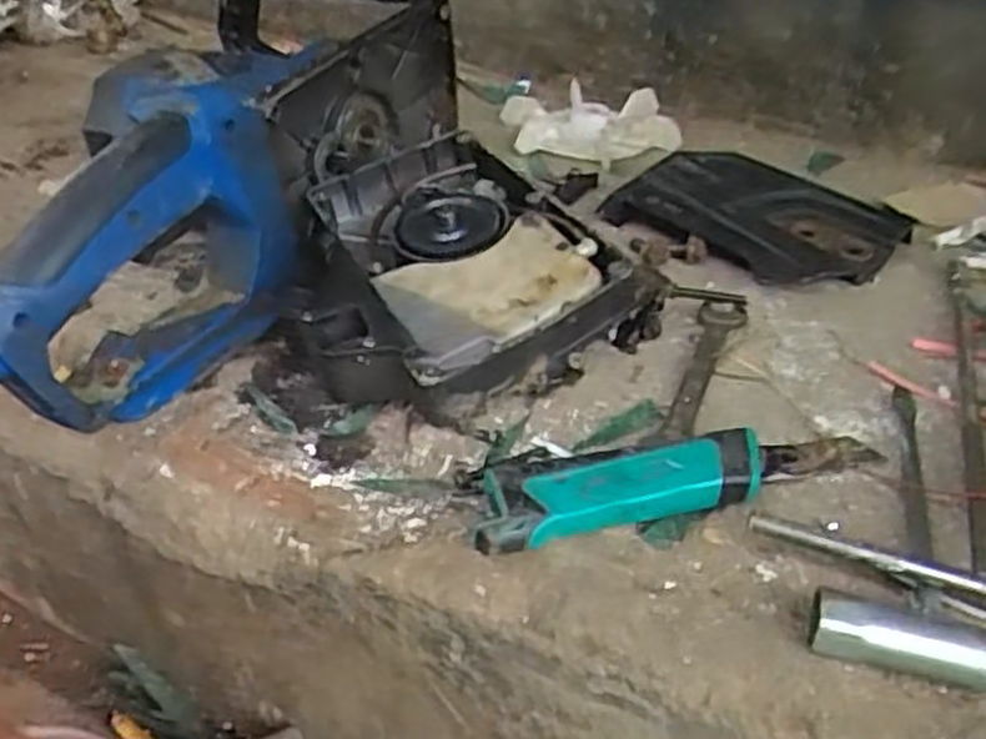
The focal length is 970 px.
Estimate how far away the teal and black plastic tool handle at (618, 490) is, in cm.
40.4
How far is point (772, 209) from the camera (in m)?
0.584
